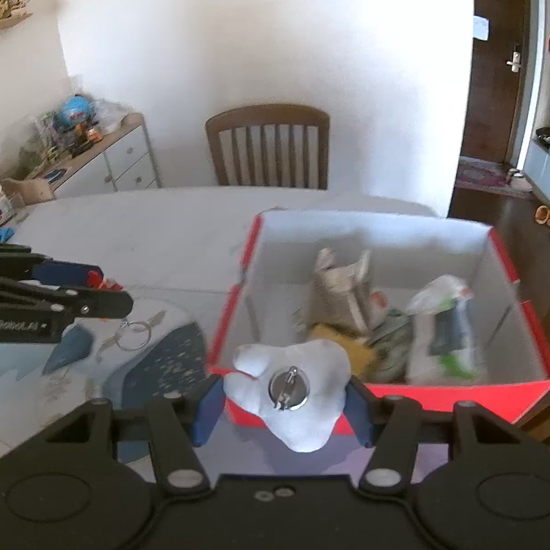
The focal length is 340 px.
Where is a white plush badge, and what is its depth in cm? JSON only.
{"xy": [292, 393], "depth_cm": 12.8}
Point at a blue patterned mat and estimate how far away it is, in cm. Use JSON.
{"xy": [157, 370], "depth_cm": 36.8}
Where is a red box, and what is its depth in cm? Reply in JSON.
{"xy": [449, 394], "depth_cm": 21.7}
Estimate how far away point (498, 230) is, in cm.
179.7
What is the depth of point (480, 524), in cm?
3.9
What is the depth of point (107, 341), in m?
0.403
